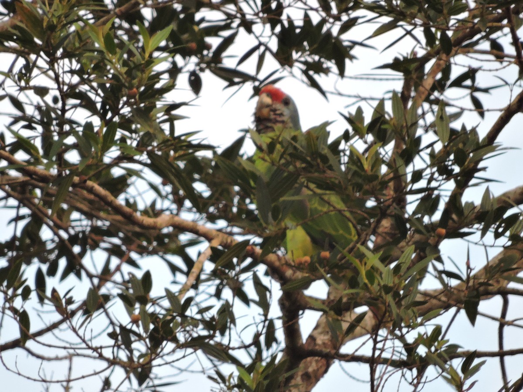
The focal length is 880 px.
The range from the camera to the green leaf seen at (263, 201) is 1041 mm.
